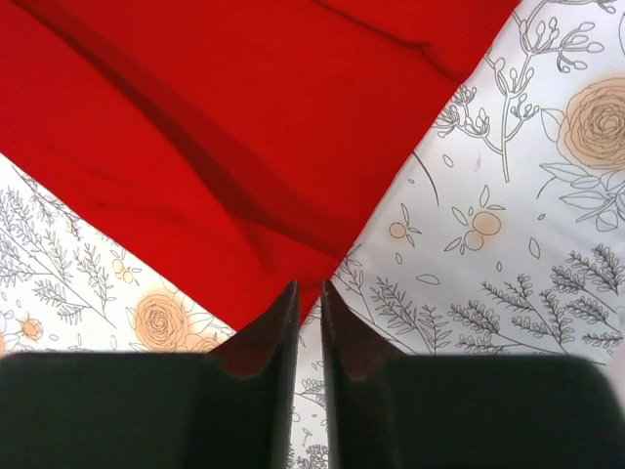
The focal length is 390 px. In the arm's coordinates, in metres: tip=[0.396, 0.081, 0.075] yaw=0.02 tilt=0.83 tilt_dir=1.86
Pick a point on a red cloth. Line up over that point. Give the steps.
Red cloth: pixel (230, 137)
Going straight down, the gripper lands at: (342, 266)
Gap right in the picture ~ -0.063 m
Gap up in the picture ~ 0.070 m
Picture right, in the arm's axes = (cos(yaw), sin(yaw)) = (cos(0.02), sin(0.02)) = (1.000, 0.020)
Picture up, in the arm's axes = (-sin(yaw), cos(yaw)) = (-0.020, 1.000)
Move = gap right * picture right + gap up * picture up = -0.063 * (1.000, 0.020) + 0.070 * (-0.020, 1.000) = (-0.064, 0.069) m
New position = tip + move = (0.396, 0.081) + (-0.064, 0.069) = (0.332, 0.150) m
Length of the move = sqrt((-0.064)**2 + 0.069**2) = 0.094 m
Lined up before moving (within 0.02 m)? 0.094 >= 0.02, so no
